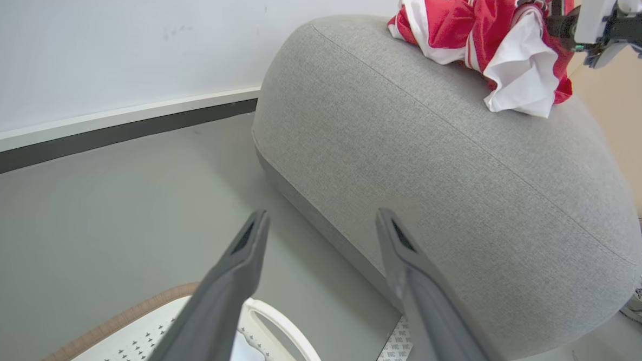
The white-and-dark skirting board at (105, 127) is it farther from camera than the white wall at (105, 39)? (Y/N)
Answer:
Y
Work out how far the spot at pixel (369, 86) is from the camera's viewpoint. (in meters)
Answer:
Approx. 0.331 meters
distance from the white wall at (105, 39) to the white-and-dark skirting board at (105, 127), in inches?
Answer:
Approx. 6.1 inches
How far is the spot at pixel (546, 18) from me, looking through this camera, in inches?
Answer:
Approx. 11.4 inches
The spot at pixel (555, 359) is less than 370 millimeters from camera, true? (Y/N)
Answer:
N
